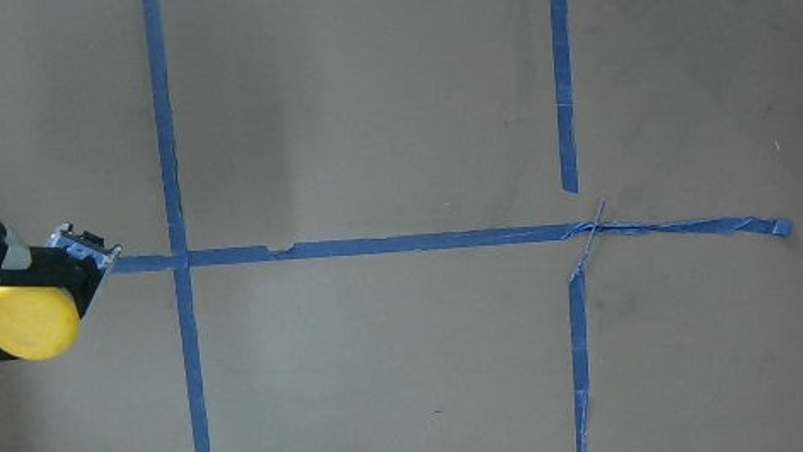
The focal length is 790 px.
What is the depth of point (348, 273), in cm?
48.6
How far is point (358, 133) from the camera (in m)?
0.475
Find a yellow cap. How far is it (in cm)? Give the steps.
Location: (29, 323)
Edge pixels: (30, 287), (30, 359)
Apparent size = 359 - 287 = 72 px
Physical size ≈ 3.3 cm
Depth = focal length * physical size / apparent size = 790 * 3.3 / 72 = 36.2 cm
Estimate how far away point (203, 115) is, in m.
0.472
